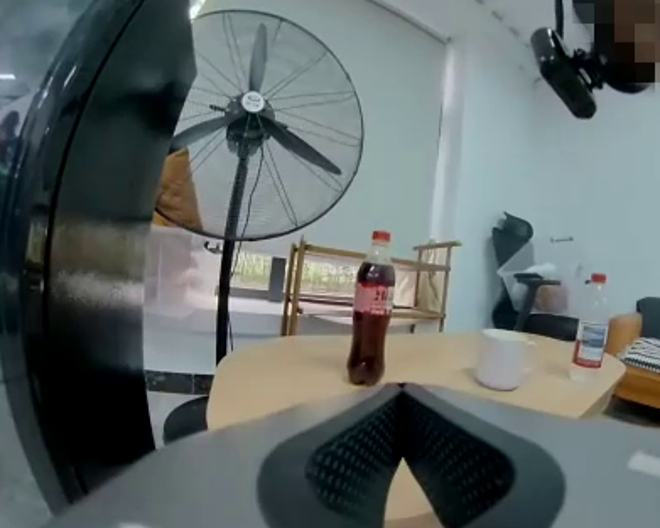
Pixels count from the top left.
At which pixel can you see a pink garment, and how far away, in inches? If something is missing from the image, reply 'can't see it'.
can't see it
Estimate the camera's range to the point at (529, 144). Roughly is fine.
About 63 in from the camera.
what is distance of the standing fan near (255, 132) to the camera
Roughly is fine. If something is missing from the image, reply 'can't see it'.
30 in from the camera.
